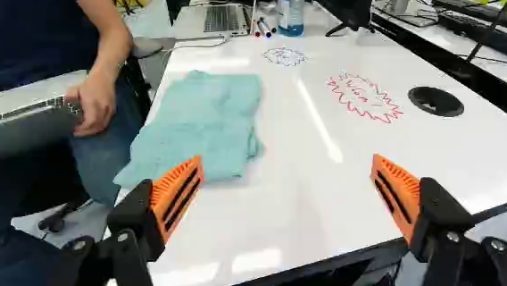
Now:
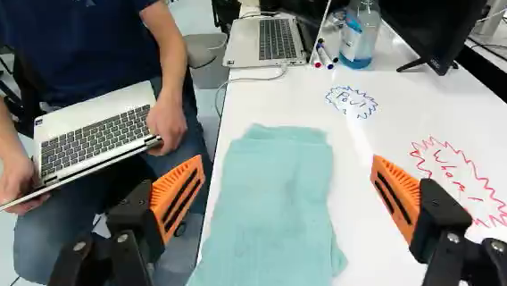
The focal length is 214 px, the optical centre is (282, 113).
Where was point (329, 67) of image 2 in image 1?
[268, 35]
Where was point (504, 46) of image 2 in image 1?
[412, 16]
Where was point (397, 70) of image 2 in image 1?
[325, 35]
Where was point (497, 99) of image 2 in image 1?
[403, 49]
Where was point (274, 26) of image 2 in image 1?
[220, 9]
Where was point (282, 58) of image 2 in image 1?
[225, 30]
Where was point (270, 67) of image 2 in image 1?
[214, 38]
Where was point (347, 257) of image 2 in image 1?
[266, 145]
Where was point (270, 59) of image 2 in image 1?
[214, 31]
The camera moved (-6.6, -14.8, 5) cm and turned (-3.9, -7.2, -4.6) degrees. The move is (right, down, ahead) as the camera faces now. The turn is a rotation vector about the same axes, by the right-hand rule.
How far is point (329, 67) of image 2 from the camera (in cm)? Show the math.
In image 1: (268, 35)
Lens distortion: small
Without the rotation = (268, 35) rotated by (3.9, 7.2, 4.6) degrees = (302, 18)
Parallax in y = 18 - 67 = -49 px
Pixels from centre = 18 - 113 = -95 px
Depth = (focal length · move down - pixels from centre · move ahead) / parallax = (214 · (-14.8) - (-95) · 5) / (-49) = (-3167.2 - (-475)) / (-49) = -2692.2 / (-49) = 54.9 cm
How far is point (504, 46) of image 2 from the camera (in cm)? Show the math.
In image 1: (412, 16)
Lens distortion: too large to triangulate
Estimated depth ≈ 59.1 cm
